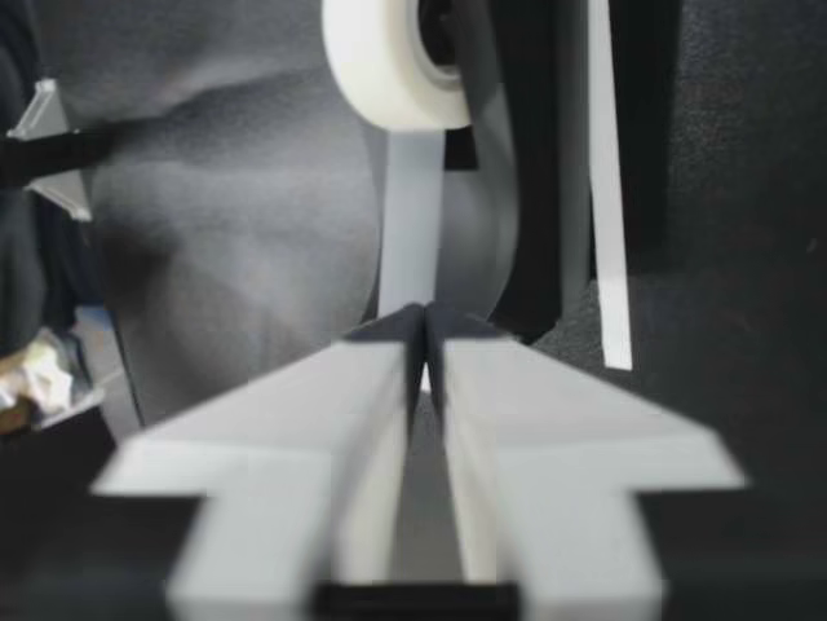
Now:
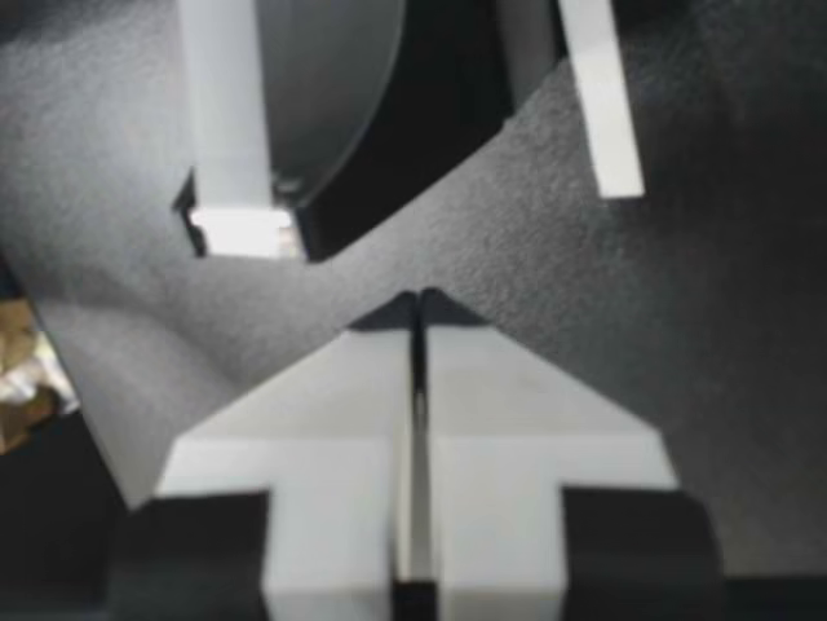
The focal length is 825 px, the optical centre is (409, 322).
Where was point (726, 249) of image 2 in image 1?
[678, 413]
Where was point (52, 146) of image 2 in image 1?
[182, 234]
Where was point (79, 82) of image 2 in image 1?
[221, 197]
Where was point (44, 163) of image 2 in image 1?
[170, 244]
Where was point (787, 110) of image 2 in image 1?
[720, 342]
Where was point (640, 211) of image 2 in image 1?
[627, 379]
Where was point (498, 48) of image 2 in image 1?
[557, 283]
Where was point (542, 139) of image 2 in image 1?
[571, 322]
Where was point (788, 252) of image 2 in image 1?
[714, 422]
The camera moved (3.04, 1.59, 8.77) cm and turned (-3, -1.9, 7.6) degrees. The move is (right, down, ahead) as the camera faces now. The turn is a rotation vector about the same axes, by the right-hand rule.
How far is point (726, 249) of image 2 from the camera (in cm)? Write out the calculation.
Same point in image 1: (678, 413)
Lens distortion: small
With the camera's turn undone = (678, 413) rotated by (3, 1.9, -7.6) degrees = (715, 332)
Disparity in y = 332 - 249 = 83 px
Pixels from centre = 332 - 322 = 10 px
Depth = (focal length * move down - pixels from centre * move ahead) / disparity = (825 * 1.59 - 10 * 8.77) / 83 = (1311.75 - 87.7) / 83 = 1224.05 / 83 = 14.7 cm
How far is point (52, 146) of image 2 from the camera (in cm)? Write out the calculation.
Same point in image 1: (182, 234)
Lens distortion: small
With the camera's turn undone = (182, 234) rotated by (3, 1.9, -7.6) degrees = (197, 220)
Disparity in x = 197 - 52 = 145 px
Pixels from centre = 197 - 409 = -212 px
Depth = (focal length * move right - pixels from centre * move ahead) / disparity = (825 * 3.04 - (-212) * 8.77) / 145 = (2508 - (-1859.24)) / 145 = 4367.24 / 145 = 30.1 cm
